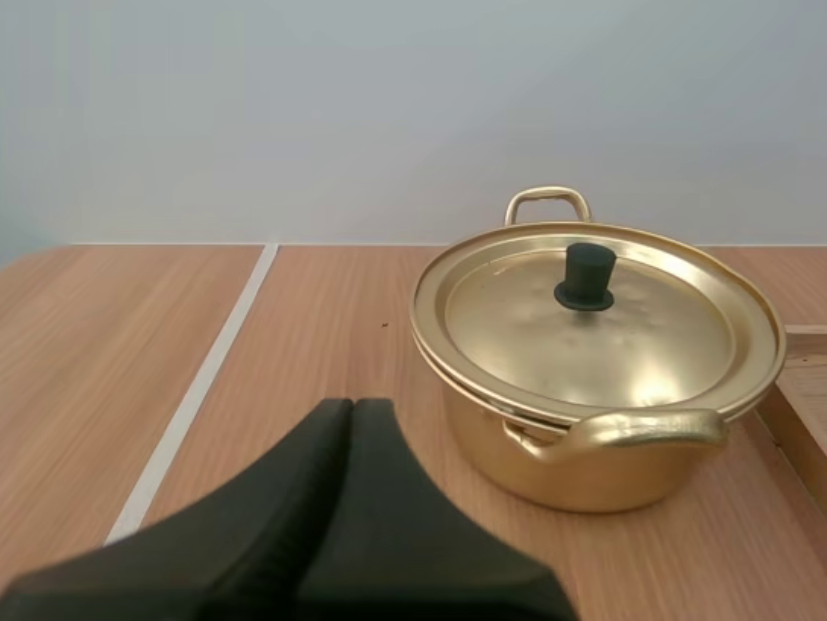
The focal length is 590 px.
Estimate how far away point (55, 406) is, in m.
0.333
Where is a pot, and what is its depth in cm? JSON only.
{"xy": [598, 360], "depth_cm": 24.6}
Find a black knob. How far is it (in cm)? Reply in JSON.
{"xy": [586, 277], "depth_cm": 26.8}
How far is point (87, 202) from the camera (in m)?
0.493
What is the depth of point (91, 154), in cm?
47.0
